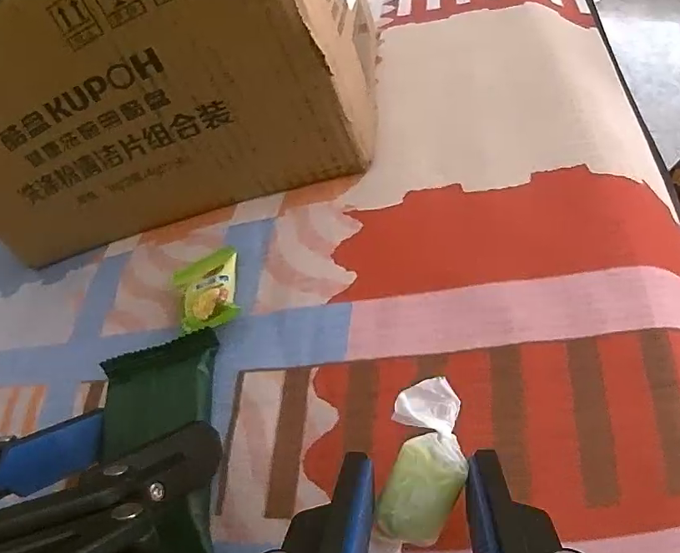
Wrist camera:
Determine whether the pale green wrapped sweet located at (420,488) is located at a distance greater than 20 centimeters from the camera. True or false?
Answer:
False
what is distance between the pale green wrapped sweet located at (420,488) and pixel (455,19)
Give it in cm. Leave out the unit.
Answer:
30.6
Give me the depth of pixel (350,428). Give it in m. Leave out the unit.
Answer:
0.151
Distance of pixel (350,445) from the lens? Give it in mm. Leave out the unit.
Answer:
148
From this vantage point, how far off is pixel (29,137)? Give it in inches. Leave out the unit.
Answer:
8.2
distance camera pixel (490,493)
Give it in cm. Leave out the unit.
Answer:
9.2
